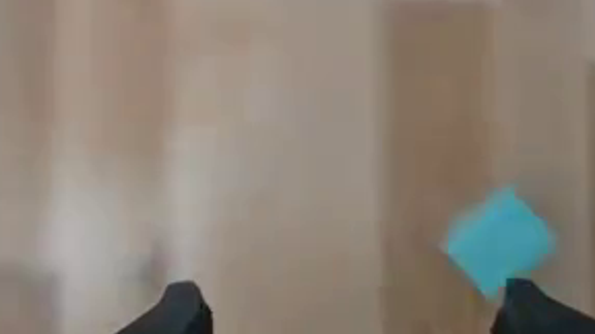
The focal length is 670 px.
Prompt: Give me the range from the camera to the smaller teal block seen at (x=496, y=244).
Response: Approximately 273 millimeters.

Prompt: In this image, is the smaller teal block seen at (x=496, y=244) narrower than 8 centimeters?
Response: Yes.

